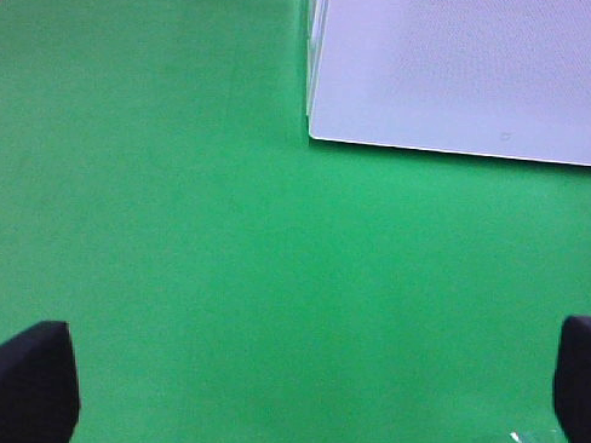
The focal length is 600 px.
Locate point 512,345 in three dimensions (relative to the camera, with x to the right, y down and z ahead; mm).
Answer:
(152, 87, 417)

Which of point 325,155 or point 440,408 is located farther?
point 325,155

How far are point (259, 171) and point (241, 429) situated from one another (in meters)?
0.221

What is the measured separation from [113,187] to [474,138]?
30.8 cm

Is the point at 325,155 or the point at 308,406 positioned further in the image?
the point at 325,155

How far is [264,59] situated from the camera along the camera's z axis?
2.012ft

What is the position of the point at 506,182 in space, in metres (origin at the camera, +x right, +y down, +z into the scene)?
(0.186, -0.035, 0.521)

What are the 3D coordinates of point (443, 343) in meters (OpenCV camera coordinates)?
(0.103, 0.085, 0.415)

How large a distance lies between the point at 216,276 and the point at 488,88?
0.862ft

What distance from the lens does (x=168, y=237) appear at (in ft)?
1.513

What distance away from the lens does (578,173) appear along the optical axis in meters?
0.533

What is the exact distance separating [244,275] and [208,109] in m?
0.190

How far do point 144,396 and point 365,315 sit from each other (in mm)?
156

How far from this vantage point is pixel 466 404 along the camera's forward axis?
38.7 centimetres

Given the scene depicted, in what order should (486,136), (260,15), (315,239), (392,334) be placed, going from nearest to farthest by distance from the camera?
(392,334), (315,239), (486,136), (260,15)

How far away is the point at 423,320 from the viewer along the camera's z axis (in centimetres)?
42.6

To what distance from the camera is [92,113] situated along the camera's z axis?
21.50 inches

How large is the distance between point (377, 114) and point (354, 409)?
243 mm

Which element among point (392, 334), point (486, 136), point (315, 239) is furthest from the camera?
point (486, 136)

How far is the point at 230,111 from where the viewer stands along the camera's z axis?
22.02 inches

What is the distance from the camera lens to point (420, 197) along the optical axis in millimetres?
502

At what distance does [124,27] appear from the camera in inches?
24.98

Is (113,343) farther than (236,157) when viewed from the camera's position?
No
